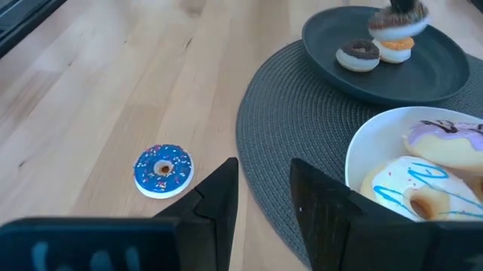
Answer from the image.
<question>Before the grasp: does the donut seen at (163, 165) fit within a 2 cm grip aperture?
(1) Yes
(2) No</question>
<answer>2</answer>
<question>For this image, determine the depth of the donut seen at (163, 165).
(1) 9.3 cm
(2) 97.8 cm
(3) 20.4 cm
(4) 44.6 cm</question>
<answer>3</answer>
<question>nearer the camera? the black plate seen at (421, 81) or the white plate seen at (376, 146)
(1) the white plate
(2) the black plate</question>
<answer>1</answer>
